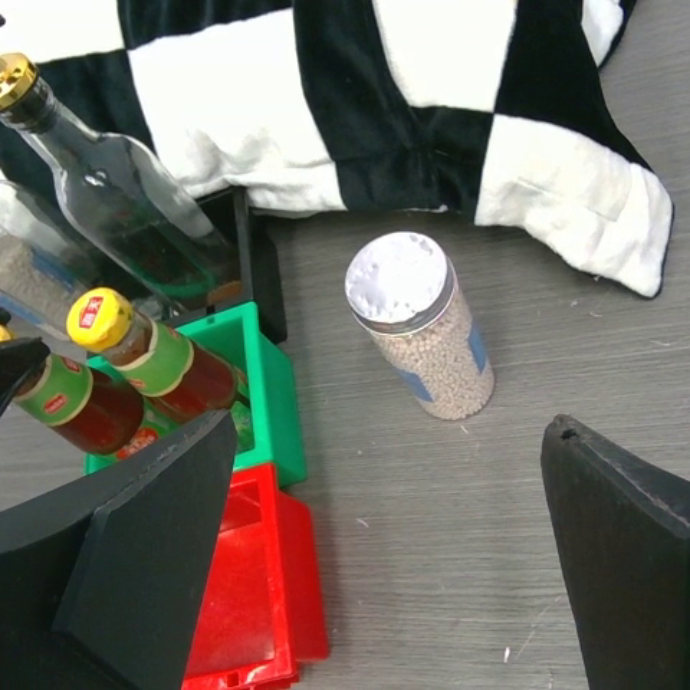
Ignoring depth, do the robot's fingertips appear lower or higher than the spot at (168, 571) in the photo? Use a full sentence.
In the photo, the robot's fingertips appear higher than the spot at (168, 571).
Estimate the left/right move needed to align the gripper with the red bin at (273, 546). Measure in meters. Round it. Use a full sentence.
Taken left-right from the claw, the red bin at (273, 546) is located 0.07 m to the left.
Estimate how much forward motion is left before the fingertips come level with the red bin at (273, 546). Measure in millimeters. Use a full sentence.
Ignoring sideways offset, the red bin at (273, 546) is ahead of the fingertips along the tool axis by 62 mm.
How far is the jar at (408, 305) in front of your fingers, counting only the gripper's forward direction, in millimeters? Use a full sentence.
In the gripper's forward direction, the gap from the tips to the jar at (408, 305) measures 139 mm.
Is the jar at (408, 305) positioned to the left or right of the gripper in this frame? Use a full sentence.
To reach the jar at (408, 305), the hand has to go right.
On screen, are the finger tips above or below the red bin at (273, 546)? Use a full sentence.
The finger tips appear above the red bin at (273, 546) in the image.
